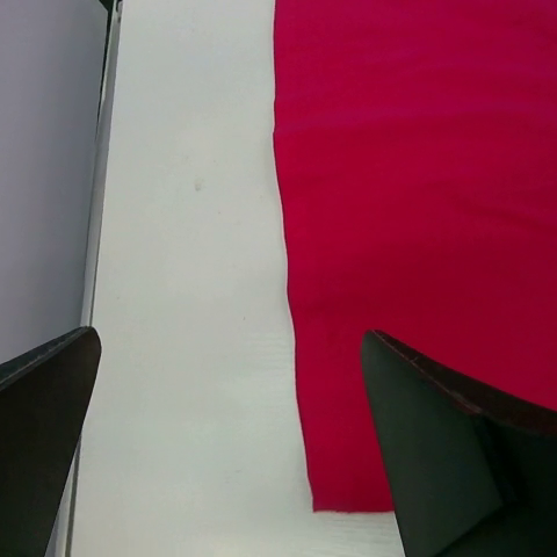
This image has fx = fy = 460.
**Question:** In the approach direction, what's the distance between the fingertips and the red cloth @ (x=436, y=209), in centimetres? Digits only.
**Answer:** 13.5

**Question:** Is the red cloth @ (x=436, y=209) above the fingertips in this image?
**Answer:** yes

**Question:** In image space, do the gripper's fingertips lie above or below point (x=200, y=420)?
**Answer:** above

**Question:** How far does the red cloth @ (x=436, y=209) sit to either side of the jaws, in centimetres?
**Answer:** right 12.4

